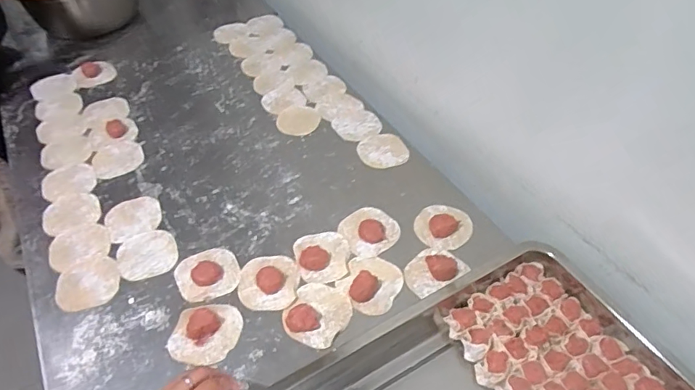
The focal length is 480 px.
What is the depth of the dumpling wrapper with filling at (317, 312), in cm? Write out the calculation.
Edges: (334, 288), (299, 342)
Actual size ≈ 8.3 cm
Size in the image = √((334 - 299)² + (342 - 288)²) = 64 px
Depth = focal length × actual size / size in the image = 480 × 8.3 / 64 = 62.3 cm
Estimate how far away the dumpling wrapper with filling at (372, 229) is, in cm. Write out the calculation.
Edges: (350, 251), (395, 220)
Actual size ≈ 7.9 cm
Size in the image = √((395 - 350)² + (251 - 220)²) = 55 px
Depth = focal length × actual size / size in the image = 480 × 7.9 / 55 = 68.9 cm
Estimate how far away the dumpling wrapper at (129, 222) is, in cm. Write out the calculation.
Edges: (105, 225), (159, 203)
Actual size ≈ 9.0 cm
Size in the image = √((159 - 105)² + (225 - 203)²) = 58 px
Depth = focal length × actual size / size in the image = 480 × 9.0 / 58 = 74.5 cm
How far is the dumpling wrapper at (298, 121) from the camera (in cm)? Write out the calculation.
Edges: (275, 120), (321, 120)
Actual size ≈ 8.3 cm
Size in the image = 321 - 275 = 46 px
Depth = focal length × actual size / size in the image = 480 × 8.3 / 46 = 86.6 cm
